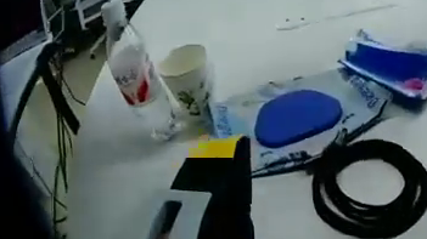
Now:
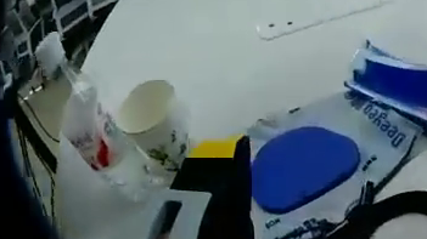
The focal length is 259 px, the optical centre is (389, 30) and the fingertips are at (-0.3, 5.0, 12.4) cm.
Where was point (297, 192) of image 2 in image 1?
[288, 133]
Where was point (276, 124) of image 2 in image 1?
[283, 86]
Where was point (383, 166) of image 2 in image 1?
[358, 121]
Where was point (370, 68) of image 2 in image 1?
[360, 50]
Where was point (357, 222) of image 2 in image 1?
[328, 159]
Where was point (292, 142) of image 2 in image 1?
[292, 100]
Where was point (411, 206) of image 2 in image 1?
[373, 153]
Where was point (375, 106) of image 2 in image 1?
[360, 78]
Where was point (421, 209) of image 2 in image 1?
[381, 155]
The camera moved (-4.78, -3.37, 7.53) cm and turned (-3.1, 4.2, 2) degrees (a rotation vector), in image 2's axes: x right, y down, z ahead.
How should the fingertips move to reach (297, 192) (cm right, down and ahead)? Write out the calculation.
In image 1: (288, 133)
Lens distortion: too large to triangulate
Estimated depth ≈ 17.7 cm
Right of the camera ≈ -7.8 cm
Down from the camera ≈ 13.7 cm
Offset = (right, down, depth) - fingertips = (-7.8, 13.7, 17.7) - (-0.3, 5.0, 12.4) = (-7.5, 8.7, 5.3) cm
Between the fingers? no
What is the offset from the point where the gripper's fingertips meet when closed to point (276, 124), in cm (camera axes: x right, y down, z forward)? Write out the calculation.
In image 1: (283, 86)
Lens distortion: too large to triangulate
Estimated depth ≈ 23.8 cm
Right of the camera ≈ -11.7 cm
Down from the camera ≈ 9.8 cm
Offset = (right, down, depth) - fingertips = (-11.7, 9.8, 23.8) - (-0.3, 5.0, 12.4) = (-11.4, 4.8, 11.4) cm
Between the fingers? no
